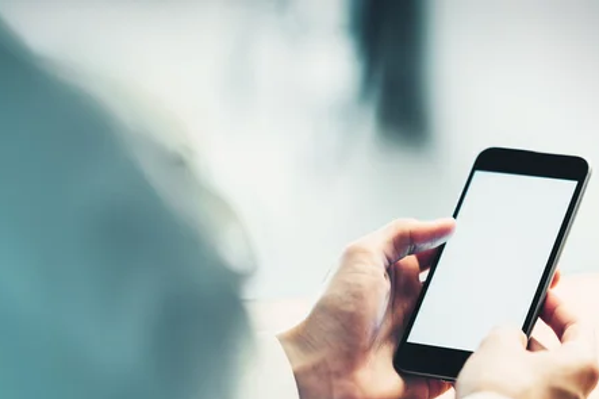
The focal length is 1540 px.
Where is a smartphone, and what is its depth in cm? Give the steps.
Position in the image: (492, 257)
Edges: (422, 373), (555, 154)
Size in pixels = √((555 − 422)² + (373 − 154)²) = 256 px
Actual size ≈ 14.0 cm
Depth = focal length × actual size ÷ size in pixels = 1540 × 14.0 ÷ 256 = 84.2 cm
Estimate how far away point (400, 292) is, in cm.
87.0
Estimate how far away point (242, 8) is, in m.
1.09
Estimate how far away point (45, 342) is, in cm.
50.5
